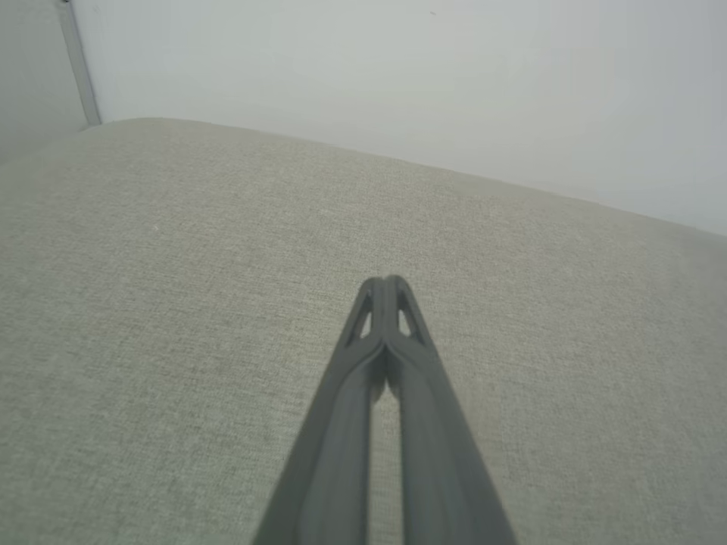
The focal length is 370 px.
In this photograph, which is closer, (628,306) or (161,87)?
(628,306)

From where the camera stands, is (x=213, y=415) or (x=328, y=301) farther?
(x=328, y=301)

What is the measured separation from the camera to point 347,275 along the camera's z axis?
0.27 m

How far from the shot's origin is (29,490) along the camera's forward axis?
0.16m

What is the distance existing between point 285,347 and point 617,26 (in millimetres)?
618

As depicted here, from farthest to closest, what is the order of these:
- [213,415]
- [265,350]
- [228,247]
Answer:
[228,247]
[265,350]
[213,415]

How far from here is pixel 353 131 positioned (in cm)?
63.7

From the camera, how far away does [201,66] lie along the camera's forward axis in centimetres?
61.9

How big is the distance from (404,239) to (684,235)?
1.199ft

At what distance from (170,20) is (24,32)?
197mm

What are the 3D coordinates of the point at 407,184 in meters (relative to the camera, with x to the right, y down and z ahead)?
(0.047, -0.095, 0.396)

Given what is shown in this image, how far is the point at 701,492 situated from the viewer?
177 millimetres

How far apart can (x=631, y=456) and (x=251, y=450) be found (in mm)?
198

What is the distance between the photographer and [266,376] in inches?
7.97

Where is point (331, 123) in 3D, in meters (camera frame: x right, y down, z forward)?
(-0.054, -0.255, 0.636)

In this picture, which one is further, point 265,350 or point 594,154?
point 594,154

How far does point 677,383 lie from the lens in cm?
22.3

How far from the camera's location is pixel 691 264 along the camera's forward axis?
340 mm

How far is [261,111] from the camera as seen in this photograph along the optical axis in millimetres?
647

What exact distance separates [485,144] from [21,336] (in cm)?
60.9

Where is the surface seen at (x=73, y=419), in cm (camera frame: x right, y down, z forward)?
(-13.1, 6.7, 17.9)

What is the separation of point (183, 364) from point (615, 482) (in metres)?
0.23

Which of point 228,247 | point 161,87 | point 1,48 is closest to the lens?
point 228,247
